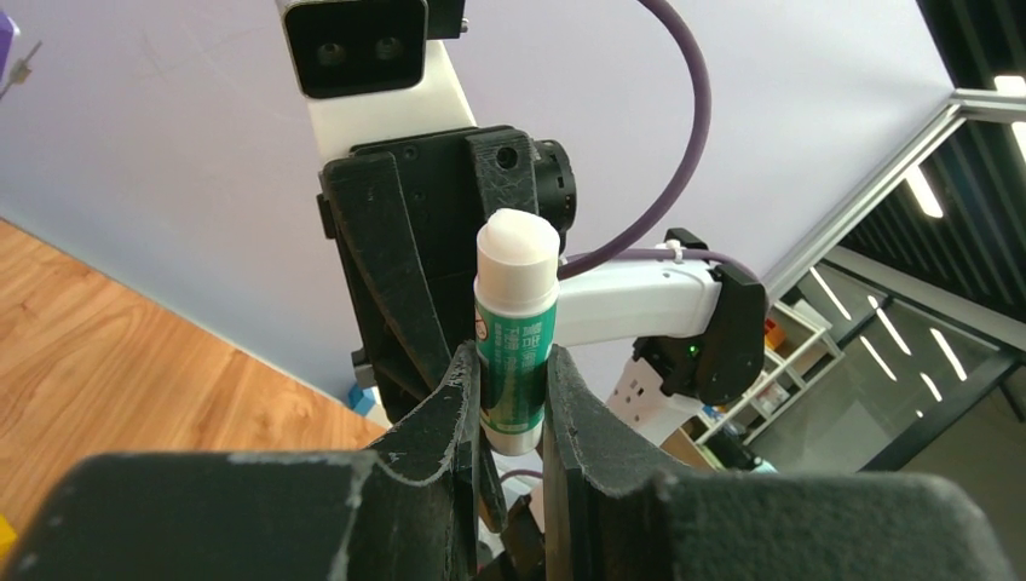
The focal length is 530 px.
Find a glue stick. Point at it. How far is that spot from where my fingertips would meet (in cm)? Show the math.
Where the fingertips would meet: at (517, 357), depth ≈ 14.9 cm
Glue stick: at (518, 239), depth ≈ 10.7 cm
Forward = object depth − fingertip depth = 10.7 − 14.9 = -4.2 cm
Right of the fingertips ≈ 0.1 cm
Down from the fingertips ≈ -2.9 cm
Distance = √(forward² + right² + down²) = √((-4.2)² + 0.1² + (-2.9)²) = 5.1 cm
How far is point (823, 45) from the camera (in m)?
0.738
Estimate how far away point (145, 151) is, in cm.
58.1
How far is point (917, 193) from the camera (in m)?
3.668
